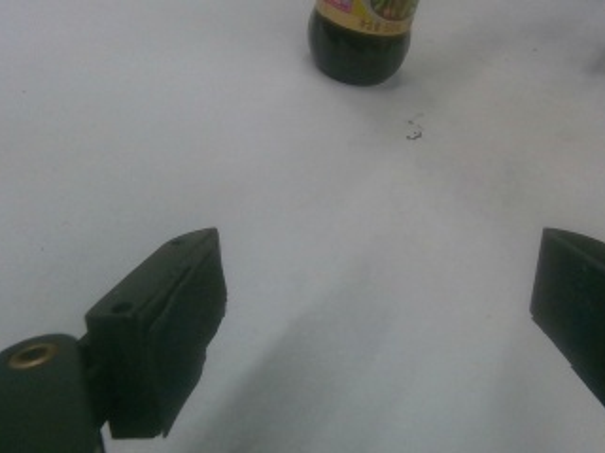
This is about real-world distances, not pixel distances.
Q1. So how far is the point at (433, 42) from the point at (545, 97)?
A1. 97 mm.

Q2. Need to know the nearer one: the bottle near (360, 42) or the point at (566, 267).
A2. The point at (566, 267).

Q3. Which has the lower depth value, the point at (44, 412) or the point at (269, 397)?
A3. The point at (44, 412).

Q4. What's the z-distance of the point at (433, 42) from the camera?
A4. 323 mm.

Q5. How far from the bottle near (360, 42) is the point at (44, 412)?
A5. 234 mm.

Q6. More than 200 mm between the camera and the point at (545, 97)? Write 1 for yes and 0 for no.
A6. 1

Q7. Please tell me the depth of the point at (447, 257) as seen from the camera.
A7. 182 mm.

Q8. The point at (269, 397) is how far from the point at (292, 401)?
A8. 8 mm.

